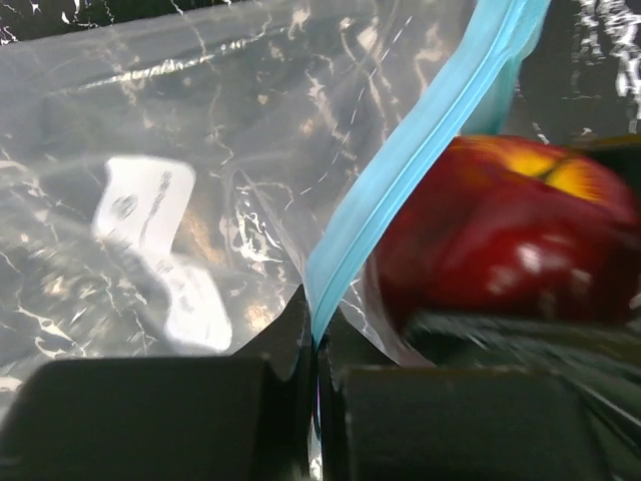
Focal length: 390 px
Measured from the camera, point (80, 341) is 11.5 in away.
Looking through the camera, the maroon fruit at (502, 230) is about 3.7 in away.
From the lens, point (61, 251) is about 10.7 in away.
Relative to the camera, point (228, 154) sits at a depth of 10.5 in.
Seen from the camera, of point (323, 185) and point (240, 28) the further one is point (323, 185).
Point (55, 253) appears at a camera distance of 10.7 in.
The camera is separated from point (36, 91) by 9.4 in.
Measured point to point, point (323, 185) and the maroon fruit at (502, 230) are 7.7 in apart.
